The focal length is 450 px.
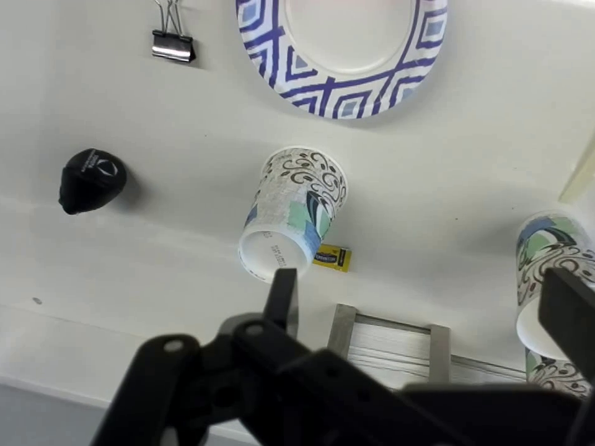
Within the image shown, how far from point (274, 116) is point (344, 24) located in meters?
0.104

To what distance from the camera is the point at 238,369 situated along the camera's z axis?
11.4 cm

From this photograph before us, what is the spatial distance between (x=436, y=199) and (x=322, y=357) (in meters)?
0.356

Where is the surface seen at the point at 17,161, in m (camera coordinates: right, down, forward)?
(-0.307, -0.068, 0.532)

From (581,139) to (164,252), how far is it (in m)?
0.458

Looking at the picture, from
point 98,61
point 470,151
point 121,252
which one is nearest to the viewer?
point 470,151

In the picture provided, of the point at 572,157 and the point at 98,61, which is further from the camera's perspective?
the point at 98,61

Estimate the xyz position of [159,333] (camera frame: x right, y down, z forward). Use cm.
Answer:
(-19.8, 16.1, 67.8)

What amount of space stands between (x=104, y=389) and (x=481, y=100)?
0.591 meters

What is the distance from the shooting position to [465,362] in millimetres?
549

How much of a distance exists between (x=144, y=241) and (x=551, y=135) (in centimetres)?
45.3

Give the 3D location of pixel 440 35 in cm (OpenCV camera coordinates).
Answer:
(9.9, -13.0, 30.8)

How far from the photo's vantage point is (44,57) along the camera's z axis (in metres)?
0.441

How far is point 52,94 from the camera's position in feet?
1.521

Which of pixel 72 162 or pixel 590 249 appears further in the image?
pixel 72 162

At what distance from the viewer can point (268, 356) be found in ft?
0.346

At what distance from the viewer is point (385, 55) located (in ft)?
1.164

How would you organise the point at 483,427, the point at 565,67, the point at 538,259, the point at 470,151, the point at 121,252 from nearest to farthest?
the point at 483,427, the point at 565,67, the point at 538,259, the point at 470,151, the point at 121,252

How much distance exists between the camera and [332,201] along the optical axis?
40.5cm

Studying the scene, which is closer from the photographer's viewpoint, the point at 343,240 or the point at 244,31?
the point at 244,31

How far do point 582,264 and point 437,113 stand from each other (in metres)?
0.165

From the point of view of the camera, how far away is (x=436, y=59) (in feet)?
1.146

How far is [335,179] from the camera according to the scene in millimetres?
420
